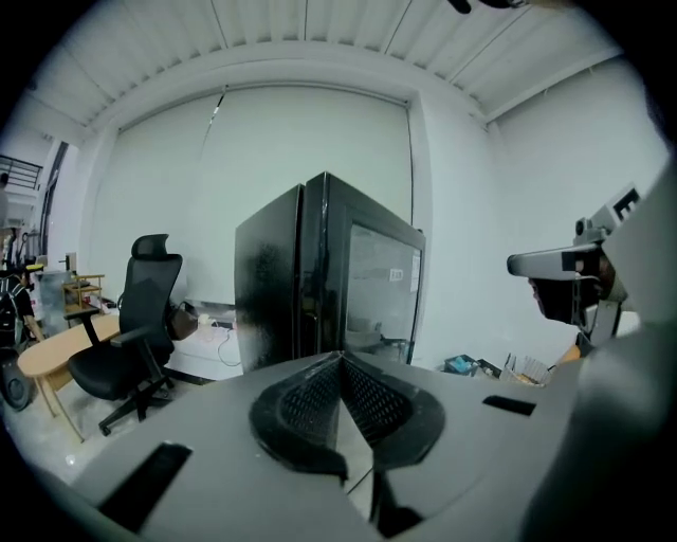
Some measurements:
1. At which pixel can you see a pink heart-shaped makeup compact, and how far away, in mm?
Not in the image.
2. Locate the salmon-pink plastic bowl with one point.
Not visible.
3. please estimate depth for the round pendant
No round pendant visible.
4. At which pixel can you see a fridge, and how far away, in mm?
(324,276), 148 millimetres
